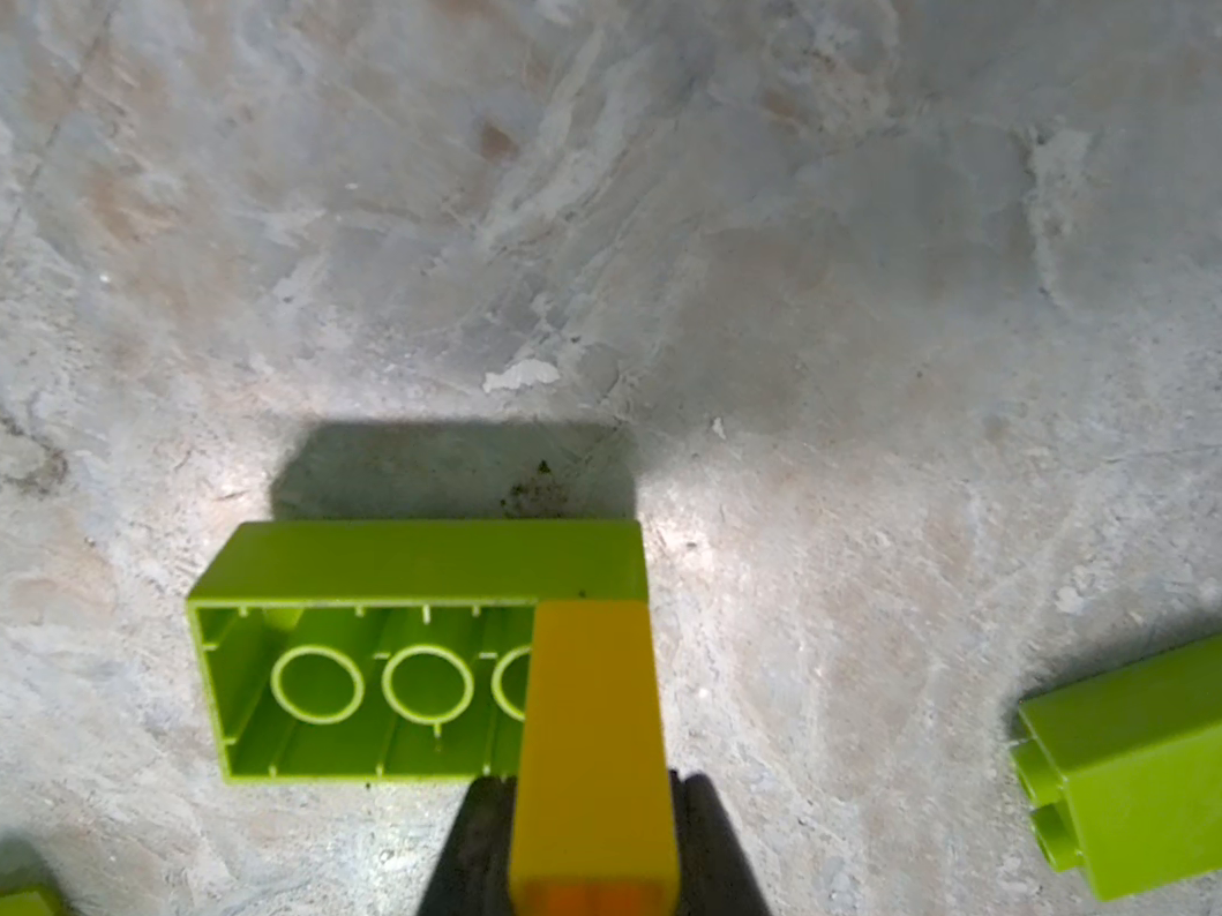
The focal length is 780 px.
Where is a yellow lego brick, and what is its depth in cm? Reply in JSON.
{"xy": [592, 818], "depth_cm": 7.4}
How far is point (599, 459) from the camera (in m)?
0.12
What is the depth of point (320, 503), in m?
0.13
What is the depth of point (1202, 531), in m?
0.13
